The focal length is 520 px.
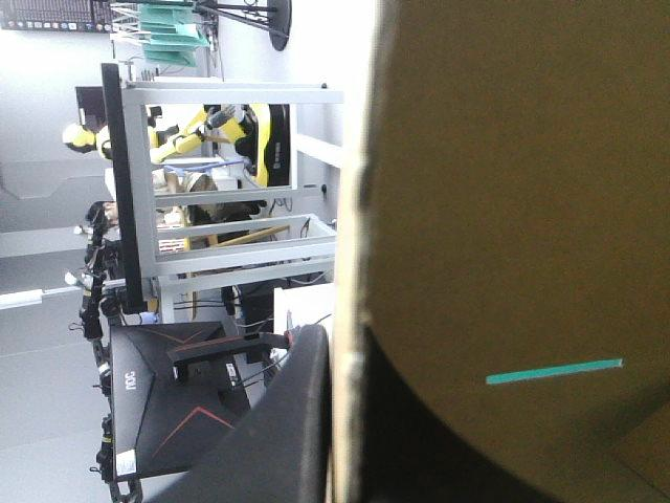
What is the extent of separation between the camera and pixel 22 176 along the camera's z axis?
5196mm

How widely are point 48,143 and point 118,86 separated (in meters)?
3.913

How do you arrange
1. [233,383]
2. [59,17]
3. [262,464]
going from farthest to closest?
1. [59,17]
2. [233,383]
3. [262,464]

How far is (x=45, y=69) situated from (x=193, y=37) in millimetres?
1599

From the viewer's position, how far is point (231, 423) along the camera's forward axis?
1686mm

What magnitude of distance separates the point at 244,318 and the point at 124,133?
1509 mm

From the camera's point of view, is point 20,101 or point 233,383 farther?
point 20,101

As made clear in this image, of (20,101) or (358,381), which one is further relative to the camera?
(20,101)

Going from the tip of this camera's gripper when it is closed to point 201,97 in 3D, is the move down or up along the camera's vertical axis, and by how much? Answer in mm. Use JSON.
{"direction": "up", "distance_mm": 561}

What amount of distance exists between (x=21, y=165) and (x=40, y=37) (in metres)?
1.248

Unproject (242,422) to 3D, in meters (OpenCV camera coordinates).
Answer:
(-0.013, 0.030, 0.078)

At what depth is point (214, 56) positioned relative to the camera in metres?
5.262

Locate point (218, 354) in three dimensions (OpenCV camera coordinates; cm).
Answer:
(-42.1, 48.3, 194.4)

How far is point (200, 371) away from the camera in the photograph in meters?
1.919

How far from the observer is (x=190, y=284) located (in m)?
2.496

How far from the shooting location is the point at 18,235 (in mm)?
5273

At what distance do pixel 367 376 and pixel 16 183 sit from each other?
19.671 feet

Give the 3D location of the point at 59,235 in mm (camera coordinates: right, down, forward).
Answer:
(-2805, 99, 5395)

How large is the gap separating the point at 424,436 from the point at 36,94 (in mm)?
5932

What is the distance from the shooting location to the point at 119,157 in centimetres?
198.6

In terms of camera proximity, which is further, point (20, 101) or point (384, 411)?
point (20, 101)

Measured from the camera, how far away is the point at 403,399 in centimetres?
8.3

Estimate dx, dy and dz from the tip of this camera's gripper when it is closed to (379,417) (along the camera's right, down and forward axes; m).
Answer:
(0.006, -0.003, -0.042)

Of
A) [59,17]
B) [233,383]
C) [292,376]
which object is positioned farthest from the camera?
[59,17]

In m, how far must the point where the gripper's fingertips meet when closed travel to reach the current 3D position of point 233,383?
1.868

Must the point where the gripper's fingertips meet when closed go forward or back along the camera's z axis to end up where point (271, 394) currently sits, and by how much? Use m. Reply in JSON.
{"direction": "back", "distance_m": 0.034}

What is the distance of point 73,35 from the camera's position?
5119 millimetres
